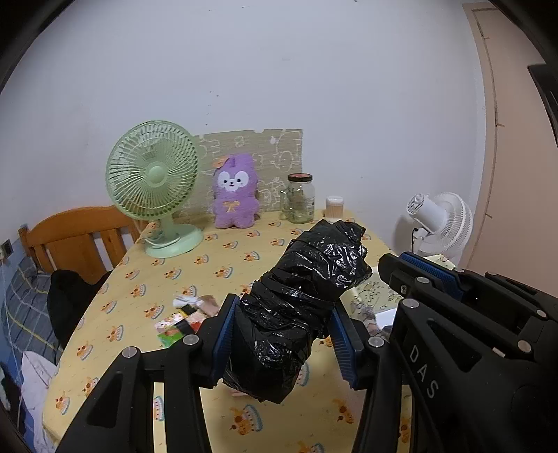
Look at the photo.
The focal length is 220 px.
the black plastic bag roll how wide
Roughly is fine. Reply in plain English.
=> Something like 4cm.
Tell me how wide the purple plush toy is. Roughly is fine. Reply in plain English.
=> 12cm wide.
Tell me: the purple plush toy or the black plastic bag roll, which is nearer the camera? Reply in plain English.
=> The black plastic bag roll sits closer.
